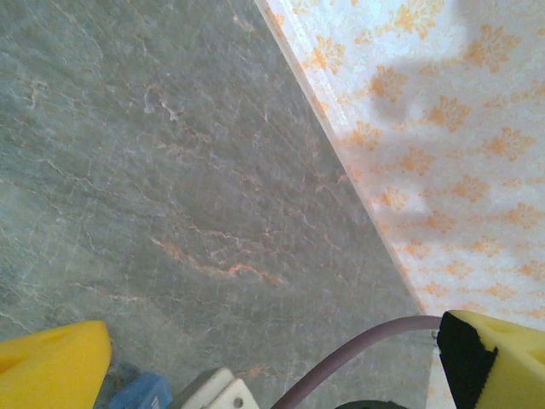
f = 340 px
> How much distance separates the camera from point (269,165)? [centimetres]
That's 41.1 centimetres.
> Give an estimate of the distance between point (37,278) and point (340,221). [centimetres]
Somewhere around 40.9 centimetres.
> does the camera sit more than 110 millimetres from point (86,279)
yes
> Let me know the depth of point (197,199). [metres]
Point (197,199) sits about 0.323 metres away.
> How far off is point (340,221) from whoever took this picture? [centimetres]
Its depth is about 52.9 centimetres.
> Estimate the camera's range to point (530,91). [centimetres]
Around 40.7 centimetres.
